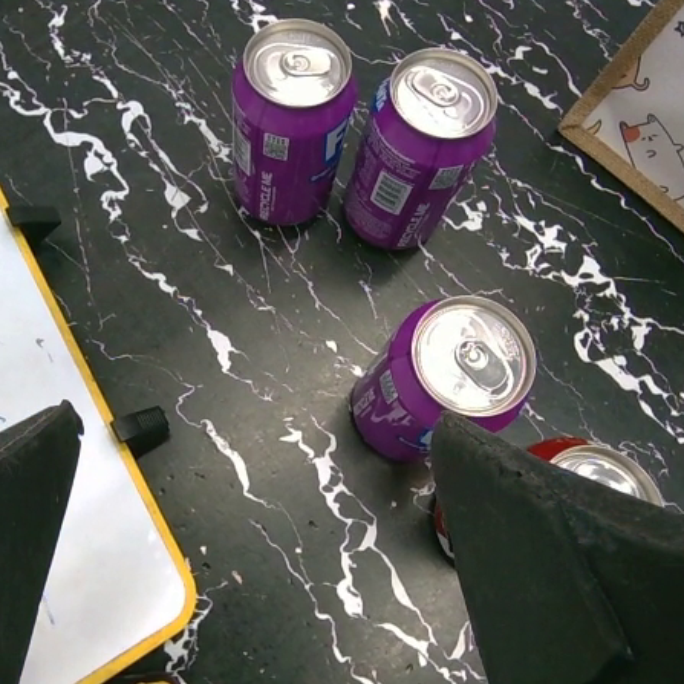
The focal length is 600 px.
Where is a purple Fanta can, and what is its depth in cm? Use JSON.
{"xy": [294, 91], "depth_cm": 29.2}
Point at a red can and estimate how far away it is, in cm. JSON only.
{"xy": [597, 462], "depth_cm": 24.1}
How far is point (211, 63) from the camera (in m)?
0.434
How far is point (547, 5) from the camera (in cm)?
46.1
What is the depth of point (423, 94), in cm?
29.4
